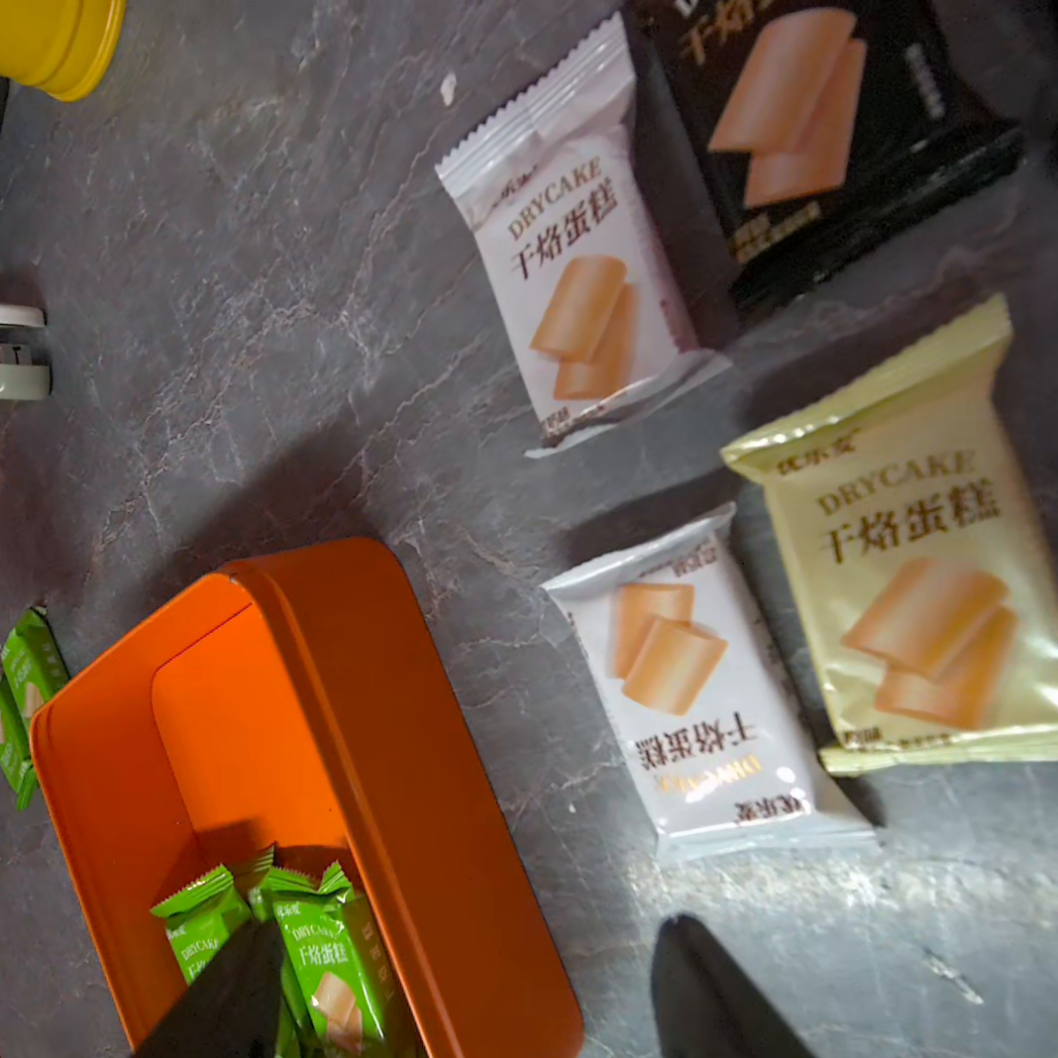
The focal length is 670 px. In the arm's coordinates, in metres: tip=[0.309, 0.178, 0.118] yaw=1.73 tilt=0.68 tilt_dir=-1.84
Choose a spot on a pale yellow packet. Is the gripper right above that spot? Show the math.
Pale yellow packet: pixel (930, 578)
Where the gripper would land: (685, 735)
Offset right in the picture ≈ 0.046 m
Offset up in the picture ≈ 0.043 m
Picture right, in the arm's axes = (cos(yaw), sin(yaw)) = (cos(1.73), sin(1.73)) = (-0.159, 0.987)
Picture up, in the arm's axes = (-sin(yaw), cos(yaw)) = (-0.987, -0.159)
Move = offset right × picture right + offset up × picture up = 0.046 × (-0.159, 0.987) + 0.043 × (-0.987, -0.159) = (-0.050, 0.039) m
Goal = tip + move = (0.309, 0.178) + (-0.050, 0.039) = (0.259, 0.217) m
Distance to move = √((-0.050)² + 0.039²) = 0.063 m
Lined up (within 0.02 m)? 0.063 ≥ 0.02, so no
